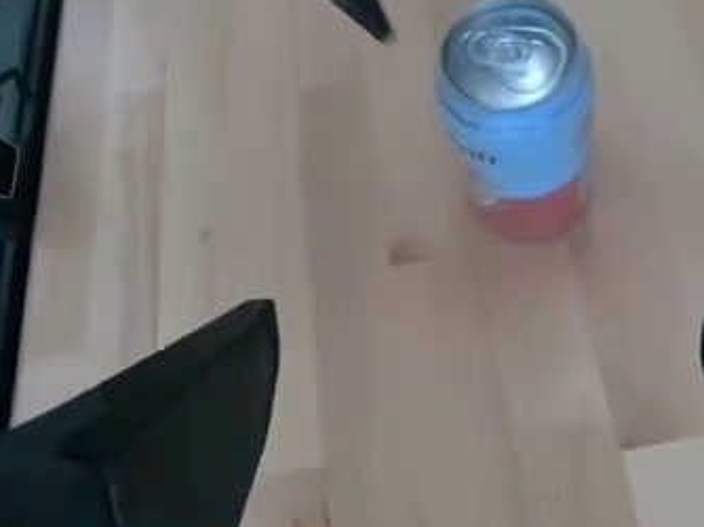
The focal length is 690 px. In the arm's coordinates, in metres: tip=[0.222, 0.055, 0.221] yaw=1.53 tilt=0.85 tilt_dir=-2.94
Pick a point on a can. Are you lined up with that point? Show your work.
Can: pixel (515, 64)
Spot straight below the gripper: (593, 488)
Gap right in the image ~ -0.008 m
Gap up in the image ~ 0.140 m
Image right, in the arm's axes = (cos(yaw), sin(yaw)) = (cos(1.53), sin(1.53)) = (0.041, 0.999)
Image up, in the arm's axes = (-sin(yaw), cos(yaw)) = (-0.999, 0.041)
Move = gap right * image right + gap up * image up = -0.008 * (0.041, 0.999) + 0.140 * (-0.999, 0.041) = (-0.140, -0.002) m
Goal = tip + move = (0.222, 0.055) + (-0.140, -0.002) = (0.082, 0.053) m
Length of the move = sqrt((-0.140)**2 + (-0.002)**2) = 0.140 m
Lined up (within 0.02 m)? 0.140 >= 0.02, so no
